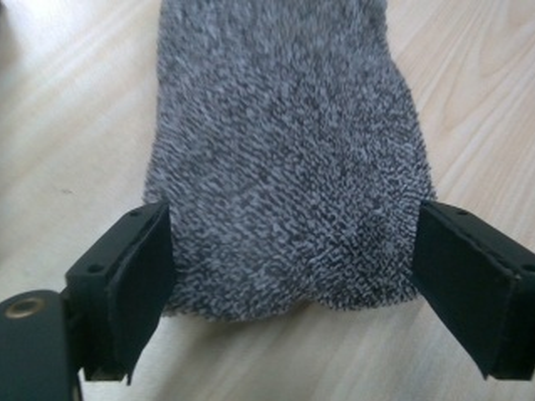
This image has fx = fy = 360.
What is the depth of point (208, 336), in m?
0.121
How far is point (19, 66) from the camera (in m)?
0.157
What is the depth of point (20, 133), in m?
0.144
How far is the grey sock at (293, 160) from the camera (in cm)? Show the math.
Actual size ≈ 9.6 cm
Edge pixels: (151, 160), (426, 160)
Size in pixels = 426 - 151 = 275 px
Distance from the camera = focal length × actual size / size in pixels = 360 × 9.6 / 275 = 12.6 cm
